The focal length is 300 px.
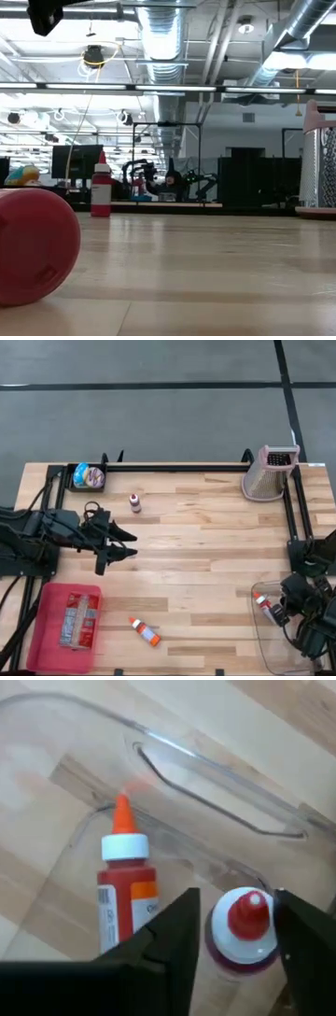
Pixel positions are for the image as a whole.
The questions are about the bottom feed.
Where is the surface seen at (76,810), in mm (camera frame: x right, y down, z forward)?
(-60, -25, 215)

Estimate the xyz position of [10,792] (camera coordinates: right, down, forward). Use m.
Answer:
(-0.103, -0.037, 0.216)

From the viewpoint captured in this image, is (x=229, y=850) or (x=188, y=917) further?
(x=229, y=850)

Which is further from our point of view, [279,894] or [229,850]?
[229,850]

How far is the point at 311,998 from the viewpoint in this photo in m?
0.070

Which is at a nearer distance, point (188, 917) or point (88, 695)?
point (188, 917)

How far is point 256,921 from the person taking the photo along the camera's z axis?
0.103 metres

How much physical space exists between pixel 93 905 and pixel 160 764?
10.7cm

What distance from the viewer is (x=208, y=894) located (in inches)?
8.27

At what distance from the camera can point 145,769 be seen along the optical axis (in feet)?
0.711

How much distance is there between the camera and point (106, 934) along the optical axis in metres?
0.177

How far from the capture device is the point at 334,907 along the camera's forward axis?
0.208 metres

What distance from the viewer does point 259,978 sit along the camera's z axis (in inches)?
8.07

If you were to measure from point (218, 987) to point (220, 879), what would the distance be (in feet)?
0.244

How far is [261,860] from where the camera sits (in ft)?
0.693

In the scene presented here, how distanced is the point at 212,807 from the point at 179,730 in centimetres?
6.0

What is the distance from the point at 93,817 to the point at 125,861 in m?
0.053
